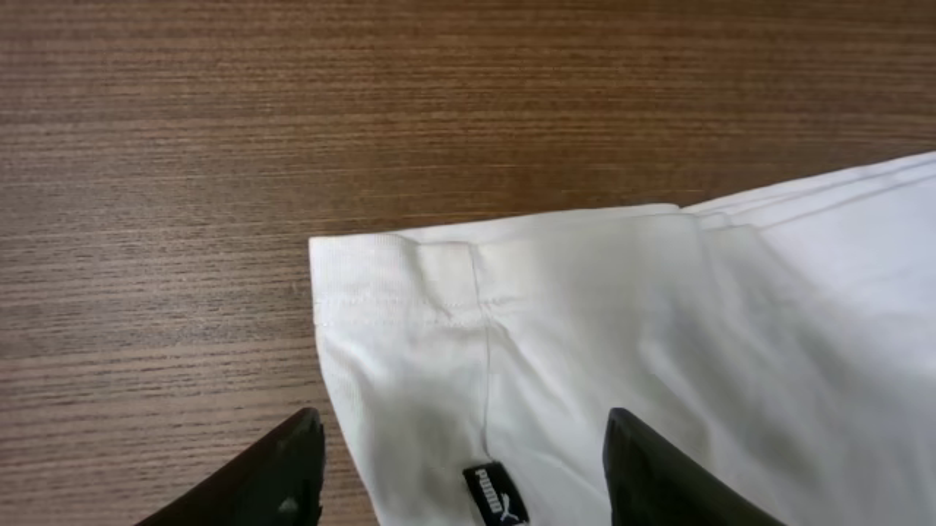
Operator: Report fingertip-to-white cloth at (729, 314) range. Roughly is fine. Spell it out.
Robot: One hundred millimetres.
